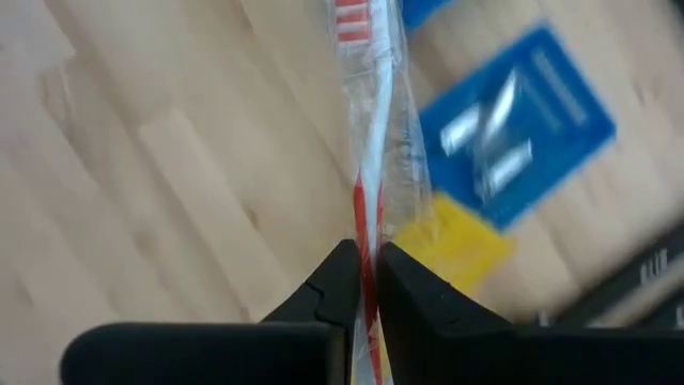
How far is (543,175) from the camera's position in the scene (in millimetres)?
294

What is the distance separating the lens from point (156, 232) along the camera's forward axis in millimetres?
294

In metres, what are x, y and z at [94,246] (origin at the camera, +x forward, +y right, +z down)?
(0.288, -0.205, 0.044)

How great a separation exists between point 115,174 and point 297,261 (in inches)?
6.72

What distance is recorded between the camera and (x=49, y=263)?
283 mm

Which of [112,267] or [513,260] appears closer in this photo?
[112,267]

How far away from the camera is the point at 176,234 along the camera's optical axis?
29.6cm

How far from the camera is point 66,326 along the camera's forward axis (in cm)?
28.4

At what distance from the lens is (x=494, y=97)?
0.316m

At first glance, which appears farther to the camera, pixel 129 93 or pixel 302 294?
pixel 129 93

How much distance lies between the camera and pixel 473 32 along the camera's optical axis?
334 millimetres

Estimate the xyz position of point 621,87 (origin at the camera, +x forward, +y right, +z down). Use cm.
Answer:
(35.1, 28.8, -10.9)

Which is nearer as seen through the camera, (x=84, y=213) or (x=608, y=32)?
(x=84, y=213)

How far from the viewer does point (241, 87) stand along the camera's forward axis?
306 millimetres

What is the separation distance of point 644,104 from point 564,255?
0.179 metres

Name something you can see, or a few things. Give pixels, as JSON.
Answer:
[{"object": "red-and-white toothbrush", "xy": [368, 160]}]

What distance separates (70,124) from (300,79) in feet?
0.649

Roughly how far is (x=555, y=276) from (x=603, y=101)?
0.603 feet
